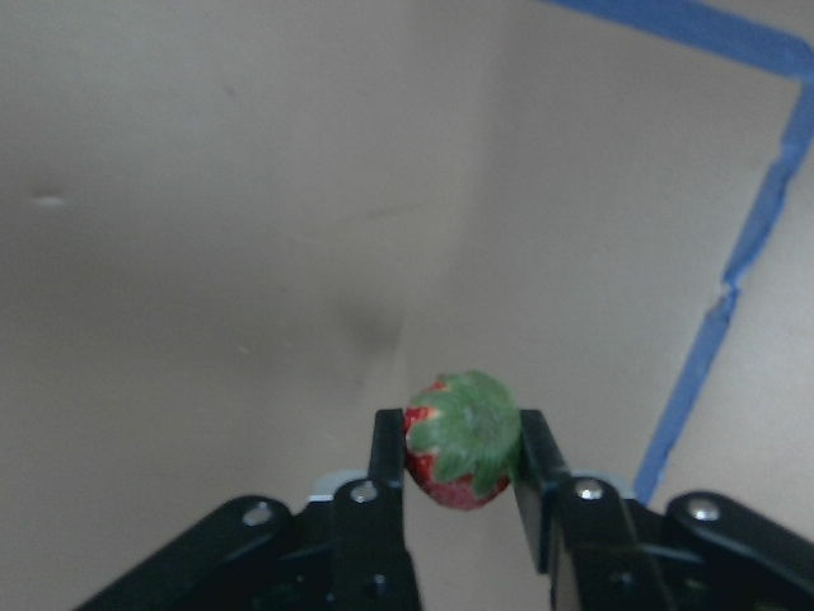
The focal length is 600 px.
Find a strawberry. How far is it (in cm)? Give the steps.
Position in the image: (462, 423)
Edges: (462, 374), (462, 509)
Size in the image = 509 - 374 = 135 px
True size ≈ 3.1 cm
Distance from the camera = focal length × true size / size in the image = 600 × 3.1 / 135 = 13.8 cm
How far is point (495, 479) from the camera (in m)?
0.135
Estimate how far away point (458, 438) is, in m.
0.133
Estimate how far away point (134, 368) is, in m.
0.161
